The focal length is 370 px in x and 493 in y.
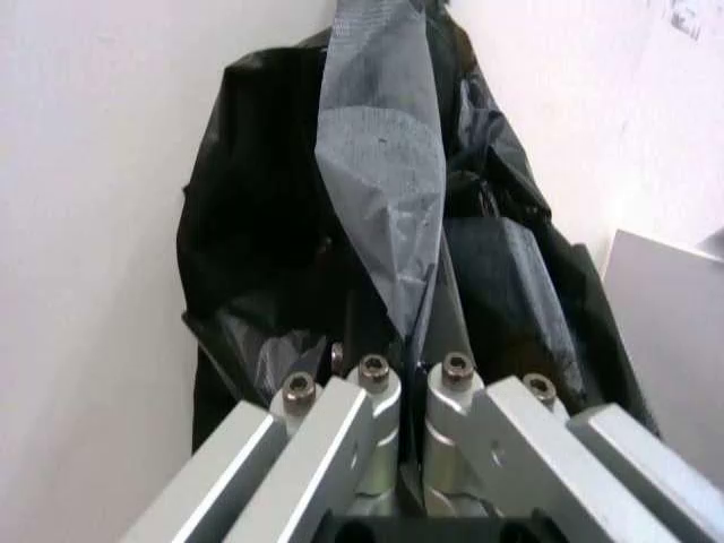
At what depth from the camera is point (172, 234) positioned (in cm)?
23.9

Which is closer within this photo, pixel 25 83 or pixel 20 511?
pixel 25 83

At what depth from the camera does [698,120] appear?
658mm

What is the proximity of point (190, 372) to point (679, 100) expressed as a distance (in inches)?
30.47

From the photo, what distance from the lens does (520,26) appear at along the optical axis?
36.6 cm

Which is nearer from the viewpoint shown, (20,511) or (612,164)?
(20,511)

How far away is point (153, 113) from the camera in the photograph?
0.714 feet

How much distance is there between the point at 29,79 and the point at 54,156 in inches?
1.14

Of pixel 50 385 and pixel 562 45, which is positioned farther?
pixel 562 45

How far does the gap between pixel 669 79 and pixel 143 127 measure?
714 mm

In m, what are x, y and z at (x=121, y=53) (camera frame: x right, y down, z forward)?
(-0.133, -0.092, 0.203)

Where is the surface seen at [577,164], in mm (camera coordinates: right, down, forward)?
(285, -107, 481)

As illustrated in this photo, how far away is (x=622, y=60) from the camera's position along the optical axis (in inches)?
18.98

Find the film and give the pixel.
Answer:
(385, 170)

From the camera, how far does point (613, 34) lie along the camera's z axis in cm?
45.7

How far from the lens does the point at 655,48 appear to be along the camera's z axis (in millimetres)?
520

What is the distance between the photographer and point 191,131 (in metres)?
0.231

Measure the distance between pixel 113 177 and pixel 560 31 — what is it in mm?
438
